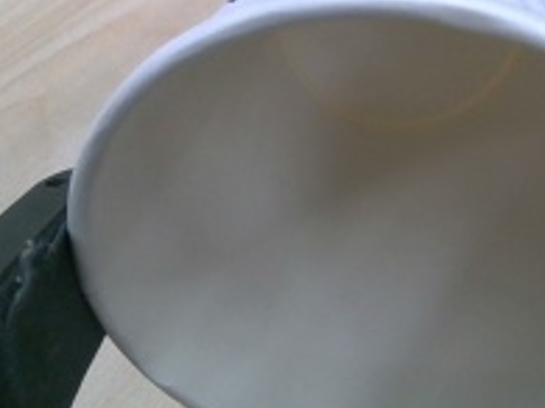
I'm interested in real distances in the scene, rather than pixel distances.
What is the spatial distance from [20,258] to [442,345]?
6.0 centimetres

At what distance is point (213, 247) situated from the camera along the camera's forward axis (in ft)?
0.31

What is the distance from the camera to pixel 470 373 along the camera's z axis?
0.09 meters

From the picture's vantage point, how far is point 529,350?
0.09 metres

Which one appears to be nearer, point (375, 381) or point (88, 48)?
point (375, 381)

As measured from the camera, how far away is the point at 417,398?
90mm

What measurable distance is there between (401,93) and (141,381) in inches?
4.58

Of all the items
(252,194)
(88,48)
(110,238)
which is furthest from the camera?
(88,48)

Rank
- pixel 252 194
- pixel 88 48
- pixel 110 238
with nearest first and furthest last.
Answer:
pixel 110 238 < pixel 252 194 < pixel 88 48

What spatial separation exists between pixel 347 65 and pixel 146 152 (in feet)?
0.18

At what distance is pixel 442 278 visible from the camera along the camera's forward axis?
0.10 m

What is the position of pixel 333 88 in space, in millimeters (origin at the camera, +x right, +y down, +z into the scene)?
(13, -24, 123)

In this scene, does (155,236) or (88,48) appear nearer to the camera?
(155,236)

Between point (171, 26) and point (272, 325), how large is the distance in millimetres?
155

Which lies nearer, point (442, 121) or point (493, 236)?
point (493, 236)

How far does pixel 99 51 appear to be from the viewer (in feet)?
0.70

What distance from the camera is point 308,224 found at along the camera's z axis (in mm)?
104

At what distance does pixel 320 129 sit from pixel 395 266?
1.29 inches

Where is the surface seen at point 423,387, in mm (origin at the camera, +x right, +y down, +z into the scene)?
(22, 27, 90)

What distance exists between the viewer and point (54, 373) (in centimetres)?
7.7

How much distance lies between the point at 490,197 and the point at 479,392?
1.21 inches

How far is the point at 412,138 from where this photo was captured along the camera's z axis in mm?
118

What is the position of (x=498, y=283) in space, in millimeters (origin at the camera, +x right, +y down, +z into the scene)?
(34, 12, 91)
